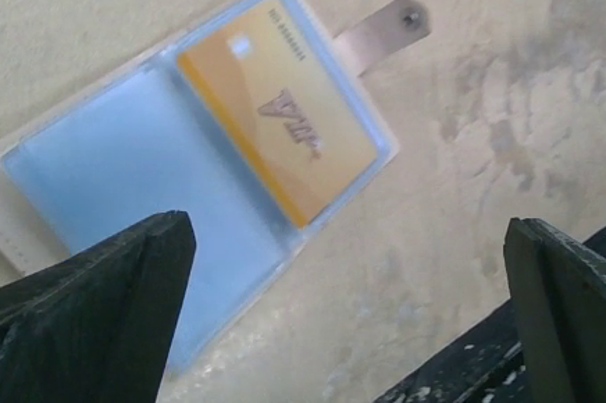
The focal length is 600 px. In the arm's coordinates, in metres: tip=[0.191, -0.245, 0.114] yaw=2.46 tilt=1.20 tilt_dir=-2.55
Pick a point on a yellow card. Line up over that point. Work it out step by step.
Yellow card: pixel (253, 70)
Going straight down, the gripper lands at: (187, 250)
Error right in the image ≈ 0.015 m
Error up in the image ≈ 0.072 m
Image right, in the arm's axes = (cos(yaw), sin(yaw)) = (cos(2.46), sin(2.46)) = (-0.777, 0.630)
Image up, in the arm's axes = (-sin(yaw), cos(yaw)) = (-0.630, -0.777)
Move = error right · image right + error up · image up = 0.015 · (-0.777, 0.630) + 0.072 · (-0.630, -0.777) = (-0.057, -0.046) m
New position = tip + move = (0.191, -0.245) + (-0.057, -0.046) = (0.134, -0.291) m
Distance to move = √((-0.057)² + (-0.046)²) = 0.073 m
Lined up already (within 0.02 m)? 0.073 ≥ 0.02, so no
